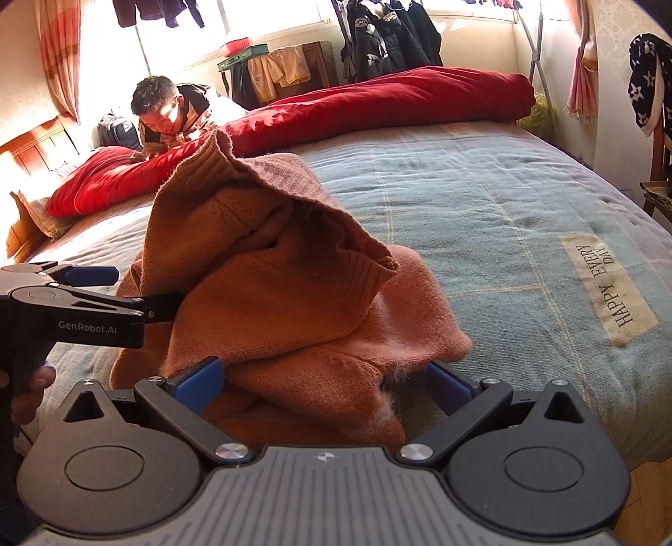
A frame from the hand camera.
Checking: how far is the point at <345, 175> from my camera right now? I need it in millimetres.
538 mm
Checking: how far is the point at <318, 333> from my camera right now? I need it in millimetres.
202 mm
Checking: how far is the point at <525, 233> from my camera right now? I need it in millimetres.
317 mm
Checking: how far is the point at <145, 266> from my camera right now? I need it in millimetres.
198 mm
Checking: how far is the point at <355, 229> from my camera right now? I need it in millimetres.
206 mm
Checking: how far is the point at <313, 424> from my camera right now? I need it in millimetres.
179 mm
